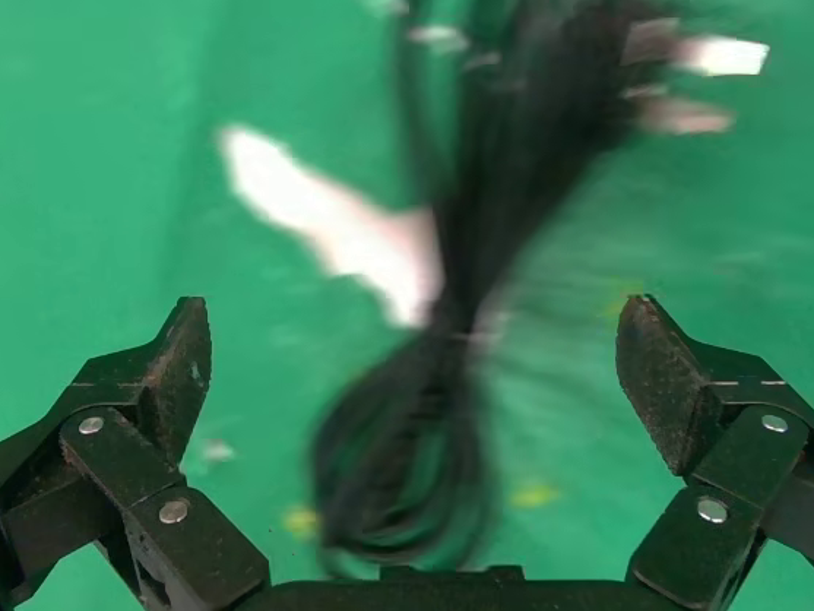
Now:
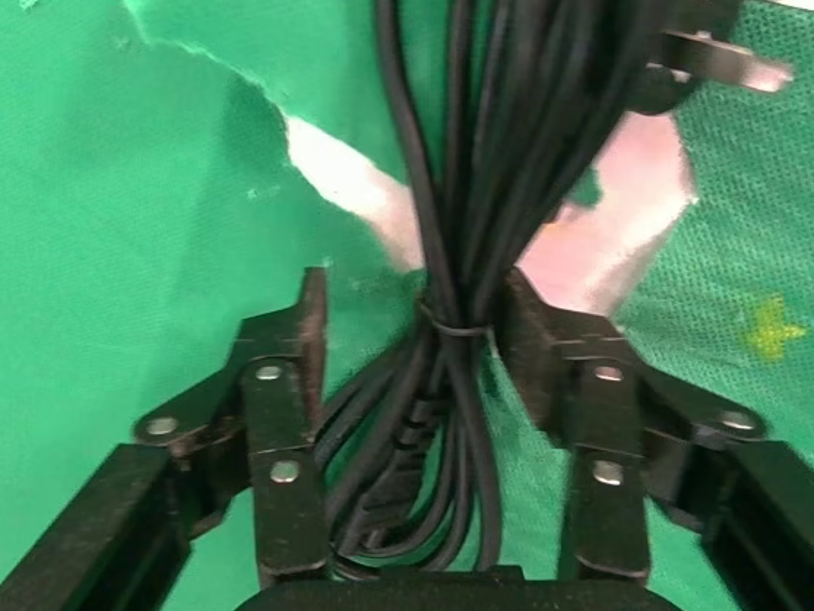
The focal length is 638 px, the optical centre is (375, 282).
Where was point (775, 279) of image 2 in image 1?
[620, 291]
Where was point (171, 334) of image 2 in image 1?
hidden
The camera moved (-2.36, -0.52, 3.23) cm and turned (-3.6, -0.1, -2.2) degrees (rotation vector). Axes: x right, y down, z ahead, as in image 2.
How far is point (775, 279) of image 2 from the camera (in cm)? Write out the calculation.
In image 1: (620, 291)
Lens distortion: small
Corrected for the turn = (620, 291) rotated by (3.6, 0.1, 2.2) degrees = (622, 260)
Shift in x = 622 - 775 = -153 px
Pixels from centre = 622 - 375 = 247 px
Depth = (focal length × move right - pixels from centre × move ahead) / shift = (638 × (-2.36) - 247 × 3.23) / (-153) = (-1505.68 - 797.81) / (-153) = -2303.49 / (-153) = 15.1 cm
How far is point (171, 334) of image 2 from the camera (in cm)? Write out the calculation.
In image 1: hidden, so can't triangulate
Estimated depth ≈ 21.0 cm
